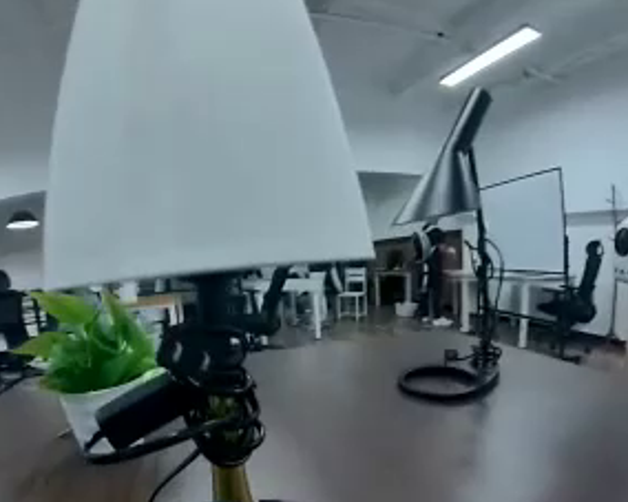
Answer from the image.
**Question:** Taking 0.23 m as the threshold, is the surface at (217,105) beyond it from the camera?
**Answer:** no

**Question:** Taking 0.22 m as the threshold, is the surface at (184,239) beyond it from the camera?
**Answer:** no

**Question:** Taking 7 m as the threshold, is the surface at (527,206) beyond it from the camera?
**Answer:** no

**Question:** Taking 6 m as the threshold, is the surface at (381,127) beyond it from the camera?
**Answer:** no

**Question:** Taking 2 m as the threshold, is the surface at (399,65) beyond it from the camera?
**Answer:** yes

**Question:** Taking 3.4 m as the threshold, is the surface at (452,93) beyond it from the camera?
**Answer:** yes

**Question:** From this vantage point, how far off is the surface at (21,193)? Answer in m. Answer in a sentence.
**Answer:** The distance from the camera to the surface at (21,193) is 2.89 m.

